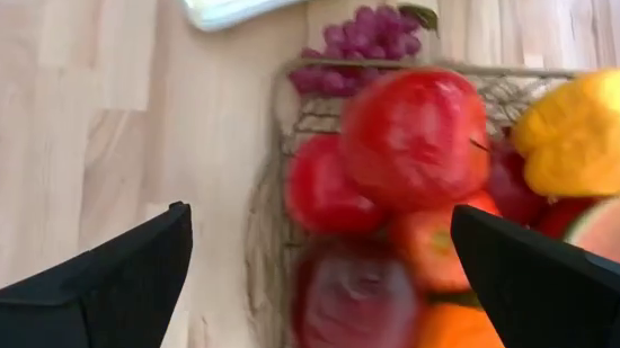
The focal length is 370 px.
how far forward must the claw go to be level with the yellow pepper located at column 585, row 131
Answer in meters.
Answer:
0.104 m.
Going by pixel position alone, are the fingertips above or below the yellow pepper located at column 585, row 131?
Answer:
Below.
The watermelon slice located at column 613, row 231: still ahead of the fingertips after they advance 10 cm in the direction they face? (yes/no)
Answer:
No.
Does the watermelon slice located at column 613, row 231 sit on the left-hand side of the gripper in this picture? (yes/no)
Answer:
No.
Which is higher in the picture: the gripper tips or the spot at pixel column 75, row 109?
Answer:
The spot at pixel column 75, row 109.
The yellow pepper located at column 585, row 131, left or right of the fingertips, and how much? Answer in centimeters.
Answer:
Right by 15.7 cm.
